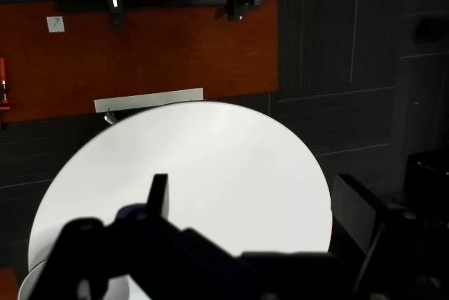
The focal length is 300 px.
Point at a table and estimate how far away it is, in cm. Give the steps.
Location: (223, 146)
Edge pixels: (36, 211), (319, 166)
Size in the image = √((319 − 36)² + (211 − 166)²) = 287 px
Actual size ≈ 52.6 cm
Depth = focal length × actual size / size in the image = 300 × 52.6 / 287 = 55.0 cm
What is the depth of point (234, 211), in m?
0.594
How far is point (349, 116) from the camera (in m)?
1.380
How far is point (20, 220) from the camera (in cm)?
120.2
